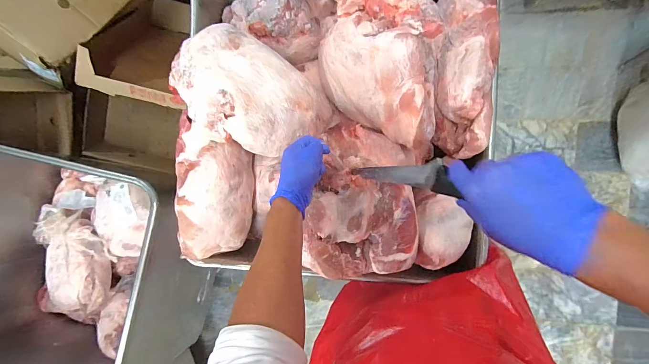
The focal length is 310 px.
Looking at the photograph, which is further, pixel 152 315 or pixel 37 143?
pixel 37 143

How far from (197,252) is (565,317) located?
56.02 inches

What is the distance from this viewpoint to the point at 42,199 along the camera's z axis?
1214 millimetres

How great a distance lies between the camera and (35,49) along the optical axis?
2.434ft

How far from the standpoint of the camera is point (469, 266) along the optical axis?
618 mm

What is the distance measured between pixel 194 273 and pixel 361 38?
0.986m

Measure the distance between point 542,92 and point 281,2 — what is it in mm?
1141

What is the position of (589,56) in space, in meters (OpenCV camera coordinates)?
(1.048, -0.496, 1.221)

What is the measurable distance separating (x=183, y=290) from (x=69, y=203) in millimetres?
535

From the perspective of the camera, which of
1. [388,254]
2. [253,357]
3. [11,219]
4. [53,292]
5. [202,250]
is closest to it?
[253,357]

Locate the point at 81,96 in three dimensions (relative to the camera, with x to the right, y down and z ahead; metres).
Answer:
(-0.860, -0.302, 1.092)

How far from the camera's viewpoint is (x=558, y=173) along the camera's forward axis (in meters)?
0.278

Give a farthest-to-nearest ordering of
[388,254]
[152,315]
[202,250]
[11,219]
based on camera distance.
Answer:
1. [11,219]
2. [152,315]
3. [202,250]
4. [388,254]

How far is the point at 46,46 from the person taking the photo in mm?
759

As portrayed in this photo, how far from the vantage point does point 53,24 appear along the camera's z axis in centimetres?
76.6

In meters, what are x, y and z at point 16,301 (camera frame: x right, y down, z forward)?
(-1.241, 0.482, 1.244)

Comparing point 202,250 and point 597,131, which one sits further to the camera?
point 597,131

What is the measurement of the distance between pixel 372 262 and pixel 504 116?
3.275ft

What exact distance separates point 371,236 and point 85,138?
114.7 cm

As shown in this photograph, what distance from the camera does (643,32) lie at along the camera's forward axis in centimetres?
120.8

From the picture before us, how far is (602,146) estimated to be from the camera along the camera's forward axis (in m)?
1.185

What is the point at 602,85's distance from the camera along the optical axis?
120.8 centimetres
